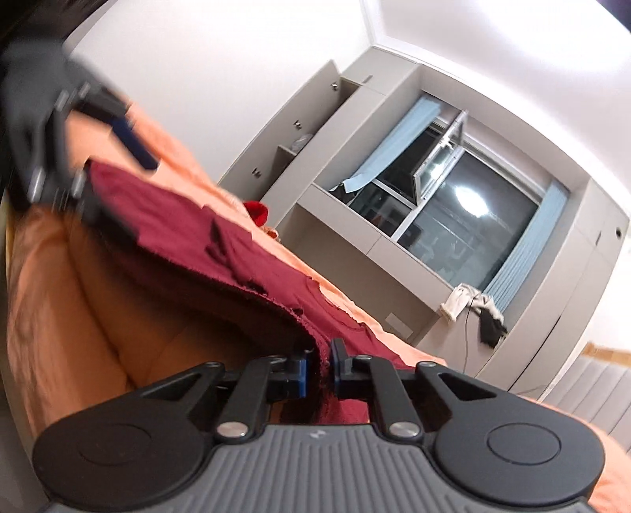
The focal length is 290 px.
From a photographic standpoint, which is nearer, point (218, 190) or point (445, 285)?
point (218, 190)

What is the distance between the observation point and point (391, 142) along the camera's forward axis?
2540 mm

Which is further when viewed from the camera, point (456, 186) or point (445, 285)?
point (456, 186)

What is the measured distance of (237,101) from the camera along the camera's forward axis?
1832 mm

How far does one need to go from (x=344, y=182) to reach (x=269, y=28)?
141.9 centimetres

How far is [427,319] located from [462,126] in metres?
1.804

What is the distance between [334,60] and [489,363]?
279.0 cm

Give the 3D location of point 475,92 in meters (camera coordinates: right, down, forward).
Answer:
(1.406, -1.638, 1.977)

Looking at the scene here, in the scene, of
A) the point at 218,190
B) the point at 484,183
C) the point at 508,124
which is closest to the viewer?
the point at 218,190

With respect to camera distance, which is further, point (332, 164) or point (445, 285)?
point (332, 164)

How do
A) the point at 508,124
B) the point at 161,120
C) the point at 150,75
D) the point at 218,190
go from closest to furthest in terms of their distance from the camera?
the point at 218,190
the point at 150,75
the point at 161,120
the point at 508,124

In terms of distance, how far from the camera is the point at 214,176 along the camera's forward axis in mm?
2178

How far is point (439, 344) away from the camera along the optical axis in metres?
1.814

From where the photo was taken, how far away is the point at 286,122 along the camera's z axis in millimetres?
2328

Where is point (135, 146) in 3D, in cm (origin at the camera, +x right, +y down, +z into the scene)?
(-15.6, -10.9, 19.5)

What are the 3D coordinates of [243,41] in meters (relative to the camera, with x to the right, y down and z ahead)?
(-0.522, -1.597, 1.479)

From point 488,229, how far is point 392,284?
122.2 cm

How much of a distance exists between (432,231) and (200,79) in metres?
2.433

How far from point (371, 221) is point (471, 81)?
69.07 inches

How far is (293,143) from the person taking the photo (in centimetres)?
250.6

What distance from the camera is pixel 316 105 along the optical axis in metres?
2.421

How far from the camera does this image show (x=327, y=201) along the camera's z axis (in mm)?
2201

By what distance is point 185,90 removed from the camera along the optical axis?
1486 millimetres
